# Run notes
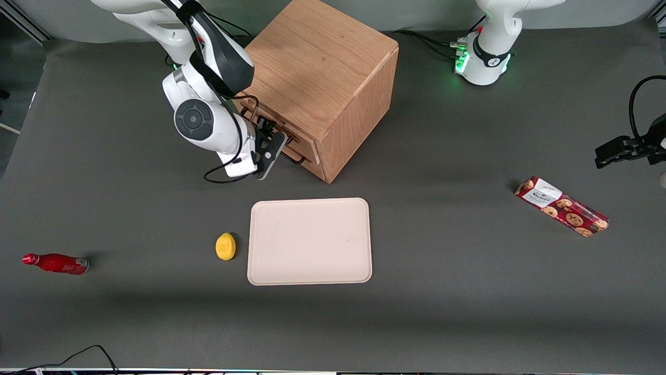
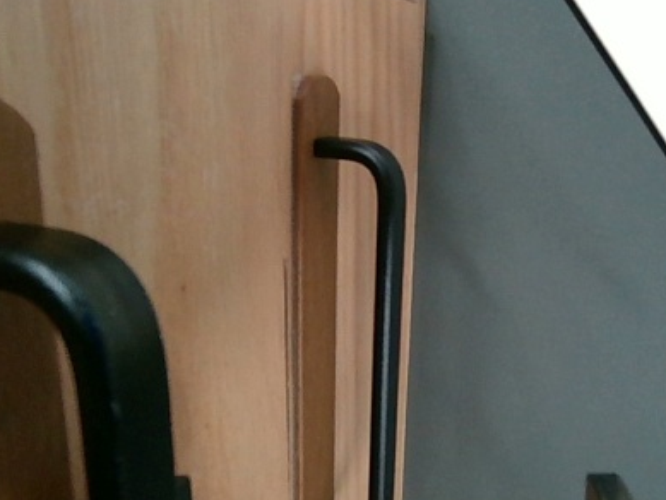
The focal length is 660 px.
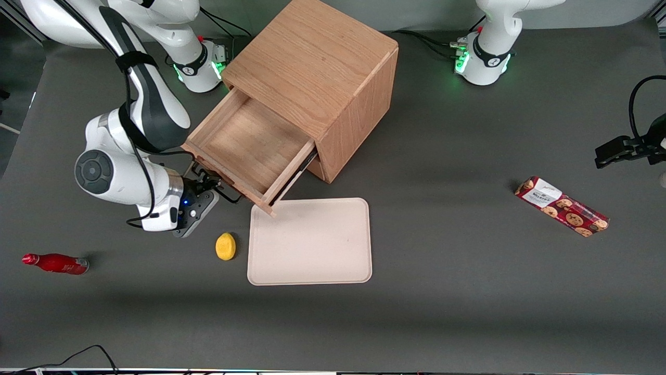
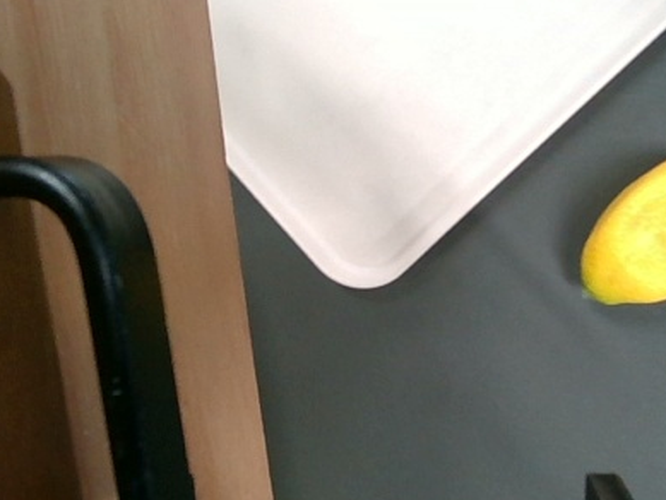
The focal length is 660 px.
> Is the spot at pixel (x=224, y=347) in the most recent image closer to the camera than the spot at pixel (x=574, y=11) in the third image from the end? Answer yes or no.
Yes
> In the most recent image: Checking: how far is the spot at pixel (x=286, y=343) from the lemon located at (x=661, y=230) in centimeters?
~22.7 cm
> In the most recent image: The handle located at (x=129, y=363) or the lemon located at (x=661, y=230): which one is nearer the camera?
The handle
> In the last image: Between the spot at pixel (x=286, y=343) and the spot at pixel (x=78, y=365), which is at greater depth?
The spot at pixel (x=286, y=343)
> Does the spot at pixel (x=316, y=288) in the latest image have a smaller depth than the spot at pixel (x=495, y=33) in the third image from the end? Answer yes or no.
No
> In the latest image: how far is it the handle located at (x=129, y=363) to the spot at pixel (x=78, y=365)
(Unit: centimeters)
~5.0 cm
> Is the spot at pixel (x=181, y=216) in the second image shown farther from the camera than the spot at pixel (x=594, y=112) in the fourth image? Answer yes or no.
No
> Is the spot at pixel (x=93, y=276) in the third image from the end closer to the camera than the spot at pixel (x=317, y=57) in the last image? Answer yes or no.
Yes
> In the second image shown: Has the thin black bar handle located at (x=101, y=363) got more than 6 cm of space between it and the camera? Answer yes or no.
Yes
